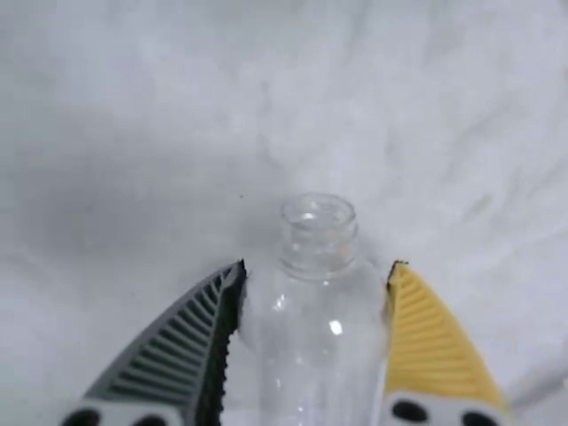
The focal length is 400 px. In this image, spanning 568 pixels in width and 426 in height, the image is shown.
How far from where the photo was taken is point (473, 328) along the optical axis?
0.146 metres

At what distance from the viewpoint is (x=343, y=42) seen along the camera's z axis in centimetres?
10.2

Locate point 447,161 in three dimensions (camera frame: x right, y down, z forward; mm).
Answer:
(47, -15, 117)

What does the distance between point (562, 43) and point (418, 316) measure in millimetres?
79

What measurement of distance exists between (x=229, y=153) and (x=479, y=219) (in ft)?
0.262

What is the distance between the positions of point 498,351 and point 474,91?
99mm

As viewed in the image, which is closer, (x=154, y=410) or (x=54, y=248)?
(x=154, y=410)

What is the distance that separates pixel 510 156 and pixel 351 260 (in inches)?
2.15

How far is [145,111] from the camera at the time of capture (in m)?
0.110

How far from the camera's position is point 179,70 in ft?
0.344

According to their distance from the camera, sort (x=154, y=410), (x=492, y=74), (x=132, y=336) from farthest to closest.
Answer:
1. (x=132, y=336)
2. (x=492, y=74)
3. (x=154, y=410)

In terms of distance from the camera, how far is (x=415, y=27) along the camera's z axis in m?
0.101

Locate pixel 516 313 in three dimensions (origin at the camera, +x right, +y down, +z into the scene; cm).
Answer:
(8.2, 3.5, 14.3)

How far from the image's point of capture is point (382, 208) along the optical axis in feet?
0.405

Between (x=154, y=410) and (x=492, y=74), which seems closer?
(x=154, y=410)

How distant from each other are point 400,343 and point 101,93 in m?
0.100

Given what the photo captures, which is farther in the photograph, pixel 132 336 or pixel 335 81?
pixel 132 336

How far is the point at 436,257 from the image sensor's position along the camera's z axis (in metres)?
0.132

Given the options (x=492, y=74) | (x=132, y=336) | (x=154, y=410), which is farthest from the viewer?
(x=132, y=336)

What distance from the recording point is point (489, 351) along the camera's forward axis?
151mm

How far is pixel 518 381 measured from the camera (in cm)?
15.9

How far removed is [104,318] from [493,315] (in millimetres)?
138

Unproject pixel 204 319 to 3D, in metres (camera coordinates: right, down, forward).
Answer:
(-0.021, 0.027, 0.101)
